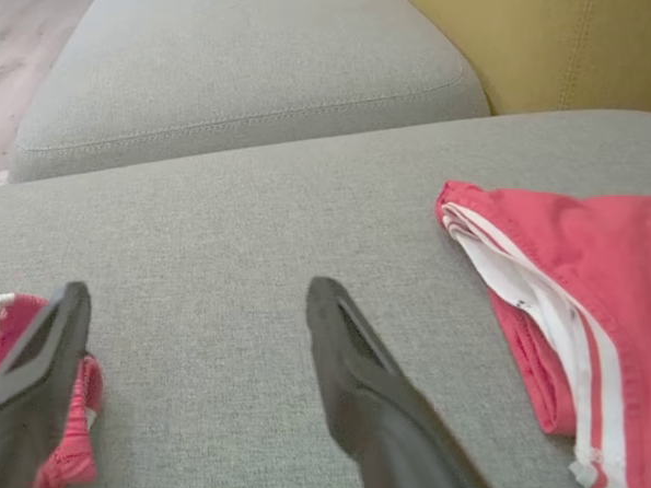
Give me the range from the camera to the spot at pixel 573,158. I need it in cm. The camera is separated from the spot at pixel 573,158 by 41.1 centimetres.
Let me check the distance from the spot at pixel 349,38 to the spot at pixel 376,73. I need it in cm. The vector from the spot at pixel 349,38 to the spot at pixel 376,73 has a length of 8.3 centimetres.
Work out which of the spot at pixel 544,131 and the spot at pixel 9,44 is closer to the camera. The spot at pixel 544,131 and the spot at pixel 9,44 differ in depth, and the closer of them is the spot at pixel 544,131.
Which one is farther, camera-wise: the spot at pixel 234,253 or the spot at pixel 349,38? Of the pair the spot at pixel 234,253 and the spot at pixel 349,38, the one farther out is the spot at pixel 349,38.
From the camera, how far is the spot at pixel 422,188 in cm? The spot at pixel 422,188 sits 37.3 centimetres from the camera.
Estimate the camera's range to the spot at pixel 376,73. I need it in cm. In this image, the depth of the spot at pixel 376,73 is roughly 60.7 centimetres.
